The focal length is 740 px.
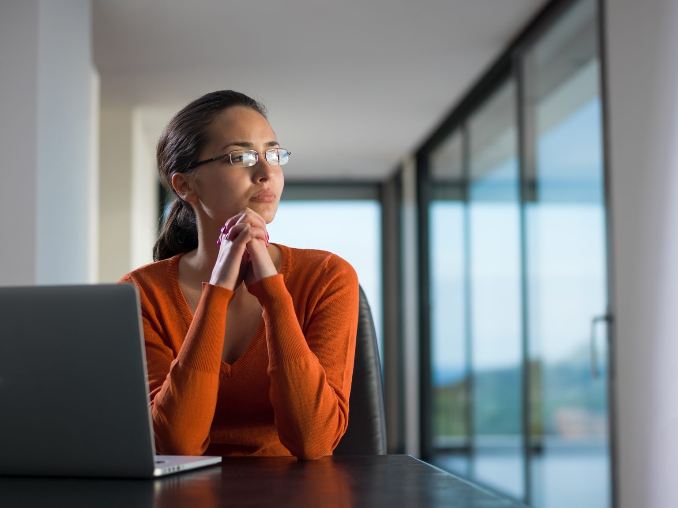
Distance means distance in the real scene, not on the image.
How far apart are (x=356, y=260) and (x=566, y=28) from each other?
444 cm

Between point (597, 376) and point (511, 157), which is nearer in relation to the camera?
point (597, 376)

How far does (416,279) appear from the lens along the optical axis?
6309 mm

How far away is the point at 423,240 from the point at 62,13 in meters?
3.89

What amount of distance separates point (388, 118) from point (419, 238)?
1328 mm

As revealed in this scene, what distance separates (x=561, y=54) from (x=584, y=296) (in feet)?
3.47

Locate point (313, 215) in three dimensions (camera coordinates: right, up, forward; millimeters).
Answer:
(-252, 373, 7246)

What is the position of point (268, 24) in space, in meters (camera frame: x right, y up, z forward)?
(-0.34, 1.10, 3.54)

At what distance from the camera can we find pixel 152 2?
129 inches

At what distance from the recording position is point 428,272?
6059mm

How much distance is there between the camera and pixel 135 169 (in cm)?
500

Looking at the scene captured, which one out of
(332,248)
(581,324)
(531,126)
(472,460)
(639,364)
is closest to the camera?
(639,364)

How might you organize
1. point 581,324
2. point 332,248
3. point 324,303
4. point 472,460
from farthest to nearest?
point 332,248, point 472,460, point 581,324, point 324,303

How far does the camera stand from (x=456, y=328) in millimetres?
5117

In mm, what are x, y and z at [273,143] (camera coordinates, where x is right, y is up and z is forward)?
(-138, 232, 1547)

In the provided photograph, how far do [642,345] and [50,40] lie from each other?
2202mm

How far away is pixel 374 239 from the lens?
7410 millimetres

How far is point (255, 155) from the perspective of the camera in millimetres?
1507

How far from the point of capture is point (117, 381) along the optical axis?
32.0 inches

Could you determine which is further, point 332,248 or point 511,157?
point 332,248

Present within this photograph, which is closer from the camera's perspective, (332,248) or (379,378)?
(379,378)

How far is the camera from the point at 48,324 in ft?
2.69

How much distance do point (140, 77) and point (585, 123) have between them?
103 inches
